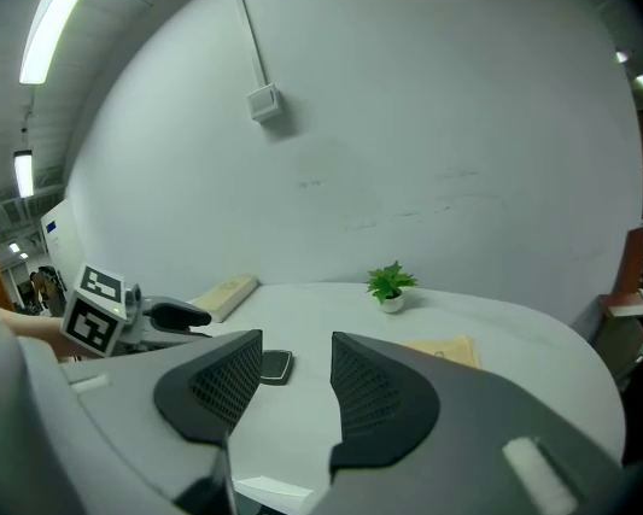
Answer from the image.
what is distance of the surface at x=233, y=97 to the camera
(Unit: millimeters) Roughly 420 millimeters from the viewpoint.
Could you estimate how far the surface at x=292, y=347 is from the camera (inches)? Roughly 14.1 inches from the viewpoint.
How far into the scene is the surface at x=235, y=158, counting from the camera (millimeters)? The surface at x=235, y=158 sits about 501 millimeters away.
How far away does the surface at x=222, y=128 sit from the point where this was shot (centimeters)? Around 46.7 centimeters.
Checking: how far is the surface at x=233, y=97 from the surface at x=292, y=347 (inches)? Around 29.3 inches.
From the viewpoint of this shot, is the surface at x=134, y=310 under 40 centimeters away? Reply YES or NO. YES
